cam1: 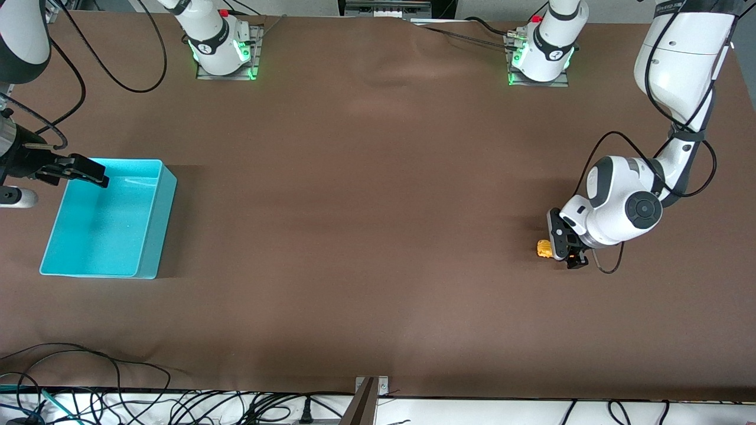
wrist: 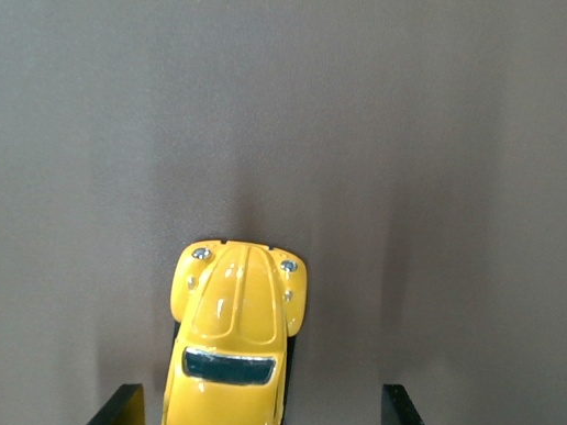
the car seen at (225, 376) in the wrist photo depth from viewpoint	13.5 cm
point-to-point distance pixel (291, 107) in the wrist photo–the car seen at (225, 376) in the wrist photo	10.0 cm
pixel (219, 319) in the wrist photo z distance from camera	13.7 cm
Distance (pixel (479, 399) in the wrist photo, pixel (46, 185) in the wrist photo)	19.3 cm
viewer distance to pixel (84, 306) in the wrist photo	16.5 cm
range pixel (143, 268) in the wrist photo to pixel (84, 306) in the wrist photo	2.8 cm
